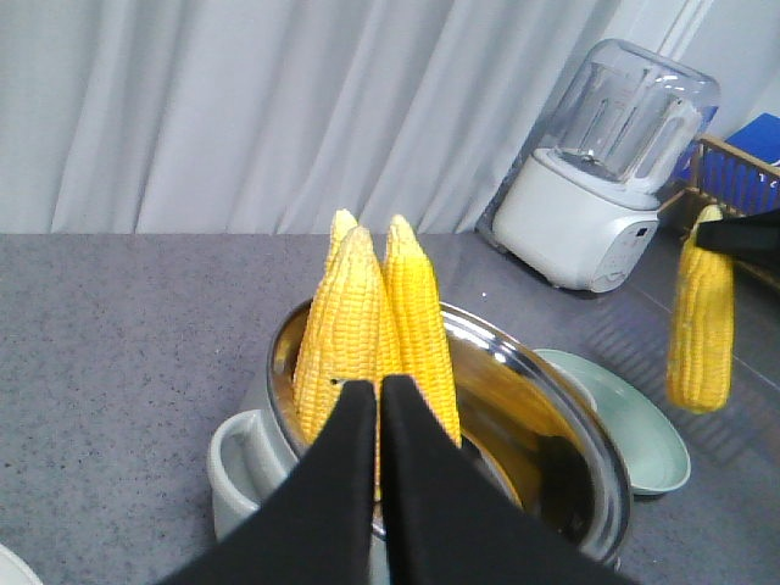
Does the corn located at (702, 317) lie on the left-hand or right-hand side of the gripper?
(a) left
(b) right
(b) right
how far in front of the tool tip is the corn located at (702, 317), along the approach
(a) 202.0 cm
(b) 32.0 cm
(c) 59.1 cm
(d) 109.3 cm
(b) 32.0 cm
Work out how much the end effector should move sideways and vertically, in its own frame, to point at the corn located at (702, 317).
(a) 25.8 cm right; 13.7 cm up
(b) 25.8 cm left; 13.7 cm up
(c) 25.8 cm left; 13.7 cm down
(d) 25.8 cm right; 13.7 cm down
(d) 25.8 cm right; 13.7 cm down
